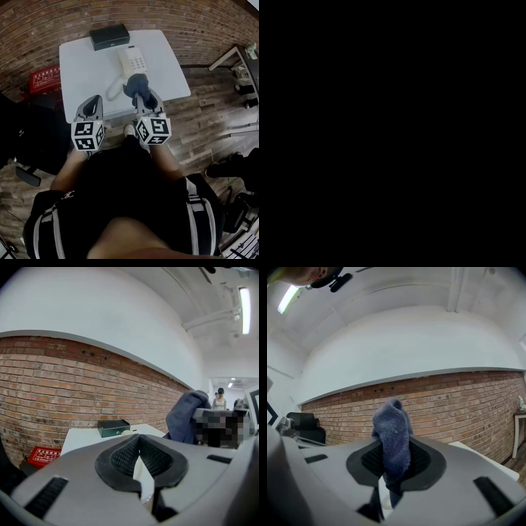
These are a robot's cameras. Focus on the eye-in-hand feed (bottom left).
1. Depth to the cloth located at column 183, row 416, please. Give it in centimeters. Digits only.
14.1
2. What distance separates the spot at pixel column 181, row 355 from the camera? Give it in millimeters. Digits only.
1038
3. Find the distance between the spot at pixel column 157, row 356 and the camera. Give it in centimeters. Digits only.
74.8
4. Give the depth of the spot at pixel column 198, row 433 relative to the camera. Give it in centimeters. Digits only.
12.0
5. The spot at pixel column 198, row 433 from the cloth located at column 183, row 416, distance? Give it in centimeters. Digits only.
5.3
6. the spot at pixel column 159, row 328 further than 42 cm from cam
Yes
